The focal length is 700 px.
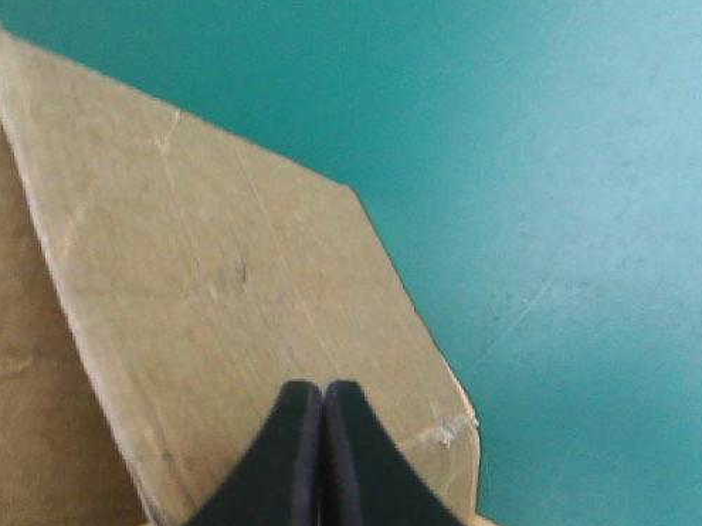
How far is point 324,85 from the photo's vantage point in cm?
29.5

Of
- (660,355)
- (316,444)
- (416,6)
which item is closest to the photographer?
(316,444)

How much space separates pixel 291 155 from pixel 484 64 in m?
0.09

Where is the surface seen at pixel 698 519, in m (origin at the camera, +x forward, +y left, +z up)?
(0.235, -0.111, -0.082)

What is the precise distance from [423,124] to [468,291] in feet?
0.23

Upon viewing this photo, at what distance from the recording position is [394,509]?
81mm

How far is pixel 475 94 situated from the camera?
0.27 meters

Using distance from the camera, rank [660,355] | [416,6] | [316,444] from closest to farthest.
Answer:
1. [316,444]
2. [660,355]
3. [416,6]

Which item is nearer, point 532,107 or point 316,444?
point 316,444

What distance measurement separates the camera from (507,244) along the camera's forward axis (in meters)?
0.26

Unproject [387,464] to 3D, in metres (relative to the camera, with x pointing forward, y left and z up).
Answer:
(0.091, -0.005, -0.026)

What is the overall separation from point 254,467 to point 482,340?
18.4 centimetres

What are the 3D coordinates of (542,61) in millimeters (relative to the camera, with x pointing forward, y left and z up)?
(264, -71, 75)

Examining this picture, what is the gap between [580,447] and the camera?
24.9 centimetres

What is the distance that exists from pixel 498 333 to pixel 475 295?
0.02 meters

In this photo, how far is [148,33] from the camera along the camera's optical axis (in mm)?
331

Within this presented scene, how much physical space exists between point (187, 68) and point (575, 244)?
0.19 meters

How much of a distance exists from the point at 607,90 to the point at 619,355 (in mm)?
94

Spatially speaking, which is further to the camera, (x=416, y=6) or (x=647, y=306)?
(x=416, y=6)

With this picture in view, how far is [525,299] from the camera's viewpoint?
0.26 metres

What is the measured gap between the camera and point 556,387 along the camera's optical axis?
253mm

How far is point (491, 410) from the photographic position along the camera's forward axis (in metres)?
0.26
